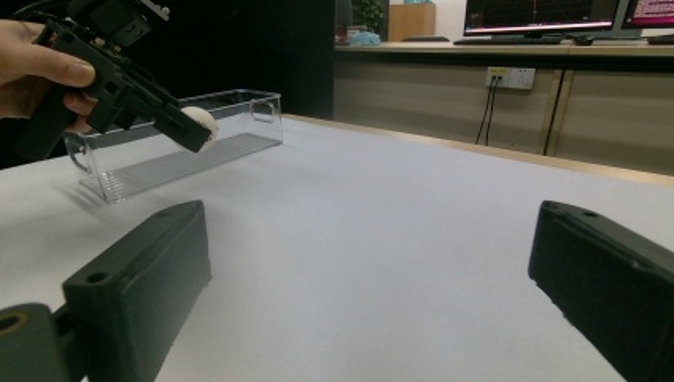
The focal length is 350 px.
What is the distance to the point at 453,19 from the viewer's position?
6.768ft

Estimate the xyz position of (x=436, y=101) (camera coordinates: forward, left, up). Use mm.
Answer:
(1622, -469, 421)

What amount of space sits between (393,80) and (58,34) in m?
1.612

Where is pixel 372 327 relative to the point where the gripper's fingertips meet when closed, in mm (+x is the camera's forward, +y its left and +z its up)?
(88, -12, -73)

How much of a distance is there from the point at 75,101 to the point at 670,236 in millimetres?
480

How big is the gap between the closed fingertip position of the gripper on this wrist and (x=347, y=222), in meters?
0.199

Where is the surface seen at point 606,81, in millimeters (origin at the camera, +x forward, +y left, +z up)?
(1226, -965, 389)

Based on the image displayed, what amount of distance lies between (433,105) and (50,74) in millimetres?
1581

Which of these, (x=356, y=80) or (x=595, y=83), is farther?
(x=356, y=80)

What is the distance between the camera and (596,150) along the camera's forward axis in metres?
1.306

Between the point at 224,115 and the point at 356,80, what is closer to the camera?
the point at 224,115

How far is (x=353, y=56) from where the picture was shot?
1.820 meters

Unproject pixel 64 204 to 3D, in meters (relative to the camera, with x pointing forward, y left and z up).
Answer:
(0.363, 0.288, -0.015)

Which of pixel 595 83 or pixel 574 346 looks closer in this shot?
pixel 574 346

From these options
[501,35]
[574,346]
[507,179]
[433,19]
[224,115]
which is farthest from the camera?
[433,19]

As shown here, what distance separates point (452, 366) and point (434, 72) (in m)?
1.592

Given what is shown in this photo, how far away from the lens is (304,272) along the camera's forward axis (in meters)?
0.248

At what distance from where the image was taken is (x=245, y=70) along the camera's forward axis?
98.4cm

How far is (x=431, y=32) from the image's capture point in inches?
83.40

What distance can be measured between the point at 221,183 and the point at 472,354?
31.1 cm

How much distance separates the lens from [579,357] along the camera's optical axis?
17.7 cm

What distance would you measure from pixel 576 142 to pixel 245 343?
1.538m

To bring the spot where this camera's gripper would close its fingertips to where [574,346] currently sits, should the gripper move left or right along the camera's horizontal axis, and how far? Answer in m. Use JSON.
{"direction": "right", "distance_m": 0.118}

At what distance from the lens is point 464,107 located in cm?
155.1

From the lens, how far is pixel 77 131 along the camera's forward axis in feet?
0.971

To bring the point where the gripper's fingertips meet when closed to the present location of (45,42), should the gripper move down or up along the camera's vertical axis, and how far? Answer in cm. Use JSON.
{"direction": "up", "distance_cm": 11.9}

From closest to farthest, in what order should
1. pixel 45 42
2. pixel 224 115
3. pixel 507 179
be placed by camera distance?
pixel 45 42, pixel 507 179, pixel 224 115
